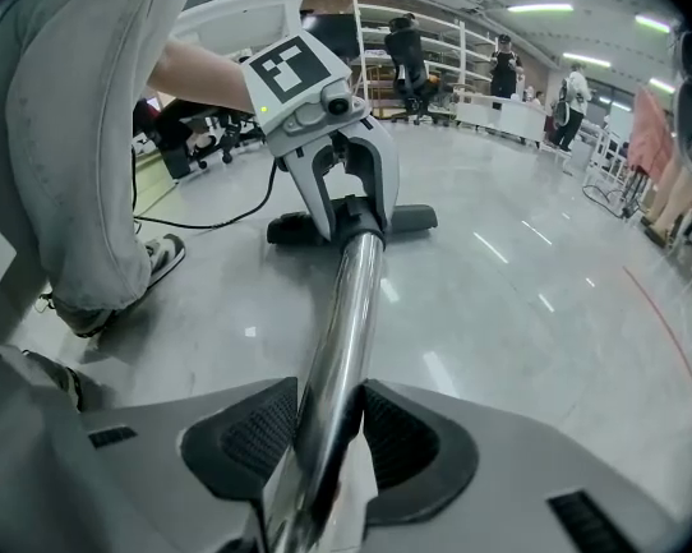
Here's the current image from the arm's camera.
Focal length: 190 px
Between the surface at (457,134) and the surface at (341,229), the more distant from the lens is the surface at (457,134).
The distance between the lens and the surface at (479,321) is 0.18 meters.
Seen from the camera, of the surface at (480,151) and the surface at (378,374) the further one is the surface at (480,151).
Of the pair the surface at (369,290) and the surface at (262,317), the one farther out is the surface at (262,317).
The straight-line distance between the surface at (262,317) and the surface at (457,134) is 1.83 meters.
